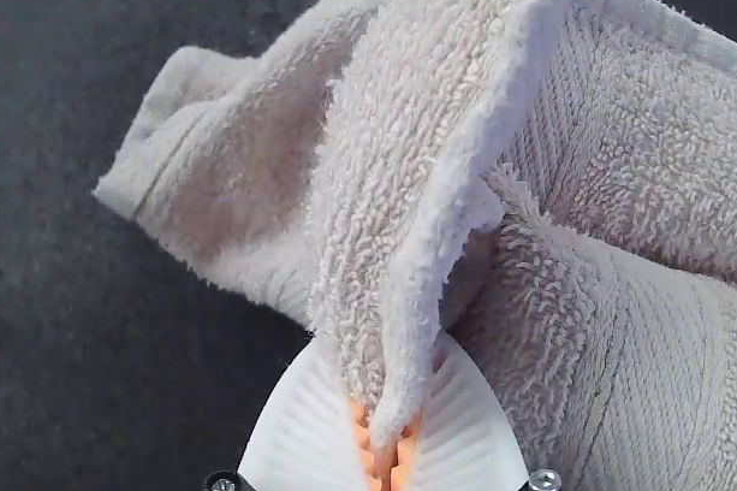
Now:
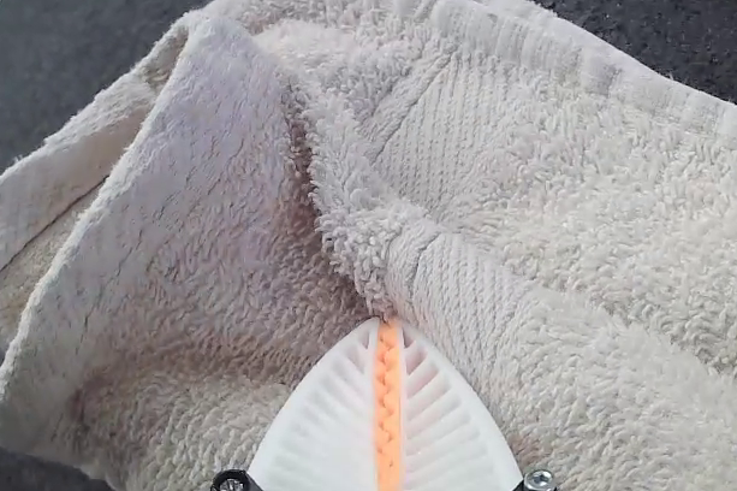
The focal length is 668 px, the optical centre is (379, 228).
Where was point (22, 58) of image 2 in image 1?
out of view
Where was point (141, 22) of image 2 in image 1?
out of view
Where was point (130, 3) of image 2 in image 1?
out of view
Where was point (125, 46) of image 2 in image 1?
out of view
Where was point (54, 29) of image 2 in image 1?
out of view
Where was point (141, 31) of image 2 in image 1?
out of view
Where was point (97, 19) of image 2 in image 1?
out of view
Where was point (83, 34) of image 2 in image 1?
out of view
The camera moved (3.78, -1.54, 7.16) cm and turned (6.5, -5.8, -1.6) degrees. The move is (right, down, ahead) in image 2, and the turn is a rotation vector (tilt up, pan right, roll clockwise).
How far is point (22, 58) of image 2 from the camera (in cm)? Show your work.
Match in image 1: out of view, so can't triangulate
Depth by eye ≈ 27.0 cm
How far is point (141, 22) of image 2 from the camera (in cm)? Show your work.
Match in image 1: out of view, so can't triangulate
Depth by eye ≈ 22.1 cm
